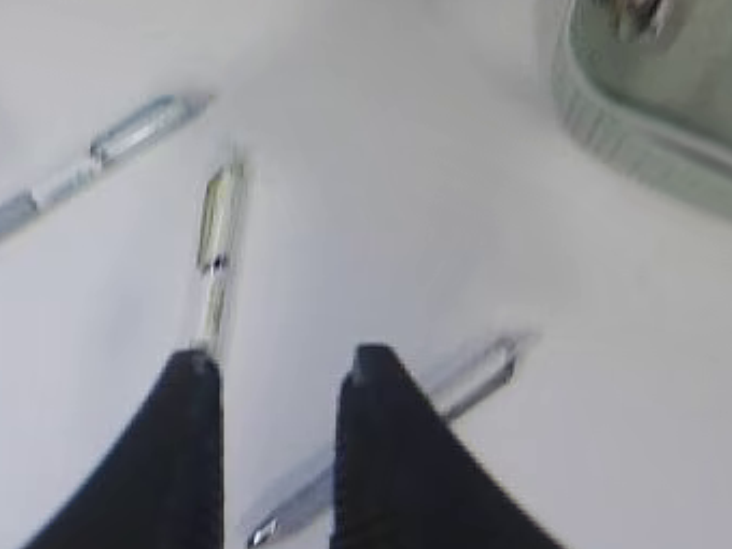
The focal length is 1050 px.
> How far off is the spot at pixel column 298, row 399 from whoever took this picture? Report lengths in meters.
0.459m
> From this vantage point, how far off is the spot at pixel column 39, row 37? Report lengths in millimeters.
496mm
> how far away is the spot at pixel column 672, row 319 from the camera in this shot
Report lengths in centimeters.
46.7cm
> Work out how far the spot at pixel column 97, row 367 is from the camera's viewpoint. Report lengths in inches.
18.2in
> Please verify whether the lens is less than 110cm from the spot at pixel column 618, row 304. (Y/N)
Y
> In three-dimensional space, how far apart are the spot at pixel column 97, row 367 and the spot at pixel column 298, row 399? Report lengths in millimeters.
89mm
